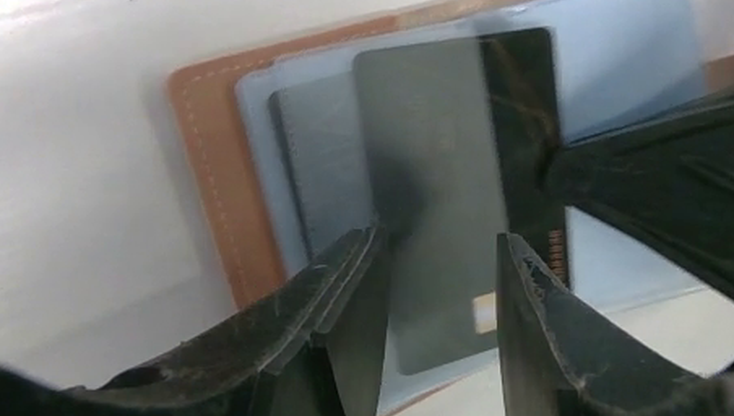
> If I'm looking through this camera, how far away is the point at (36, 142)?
about 0.152 meters
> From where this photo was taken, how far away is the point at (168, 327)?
about 0.170 meters
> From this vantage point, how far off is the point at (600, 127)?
about 0.192 meters
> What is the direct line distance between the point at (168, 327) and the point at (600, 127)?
about 0.123 meters
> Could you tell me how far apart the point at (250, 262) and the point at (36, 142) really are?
about 0.052 meters
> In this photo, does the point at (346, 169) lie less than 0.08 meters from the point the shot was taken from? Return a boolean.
false
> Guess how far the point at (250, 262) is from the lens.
about 0.173 meters
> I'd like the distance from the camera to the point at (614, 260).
about 0.207 meters
